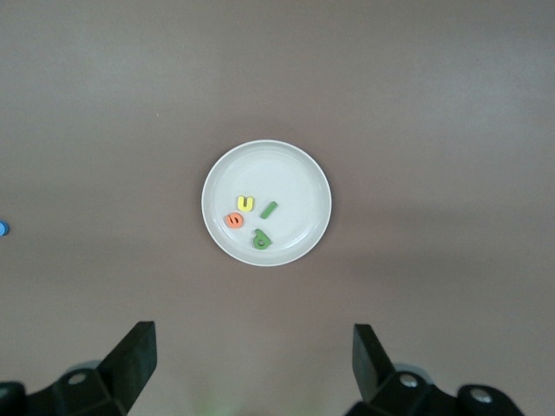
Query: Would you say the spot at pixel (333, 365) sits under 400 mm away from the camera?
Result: Nope
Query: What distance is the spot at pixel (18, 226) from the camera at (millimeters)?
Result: About 544 mm
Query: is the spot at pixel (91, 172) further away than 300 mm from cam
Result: Yep
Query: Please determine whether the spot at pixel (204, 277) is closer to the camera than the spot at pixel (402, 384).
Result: Nope
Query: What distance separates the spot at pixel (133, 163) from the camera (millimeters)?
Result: About 520 mm
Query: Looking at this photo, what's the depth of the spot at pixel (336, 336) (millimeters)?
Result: About 593 mm
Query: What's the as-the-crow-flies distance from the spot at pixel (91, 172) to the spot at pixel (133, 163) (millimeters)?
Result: About 68 mm
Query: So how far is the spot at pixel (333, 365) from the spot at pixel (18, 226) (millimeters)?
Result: About 587 mm
